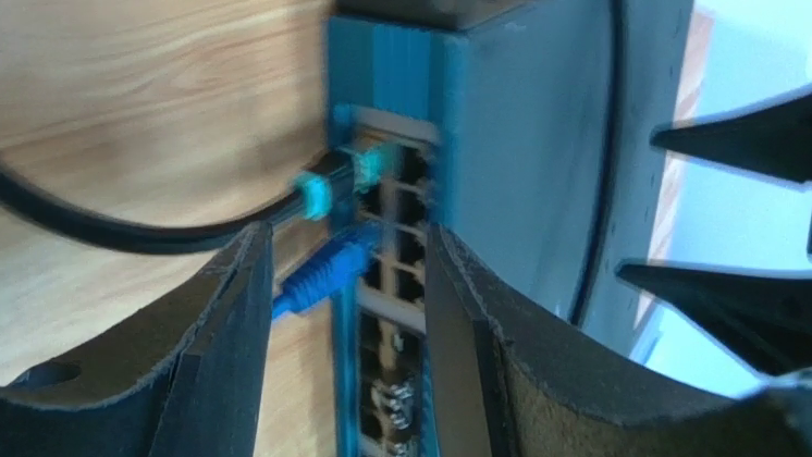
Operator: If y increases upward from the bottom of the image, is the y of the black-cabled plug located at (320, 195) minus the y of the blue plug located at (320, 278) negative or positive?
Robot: positive
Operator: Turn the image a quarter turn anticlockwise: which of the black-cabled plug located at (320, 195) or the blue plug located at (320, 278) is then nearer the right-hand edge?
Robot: the blue plug
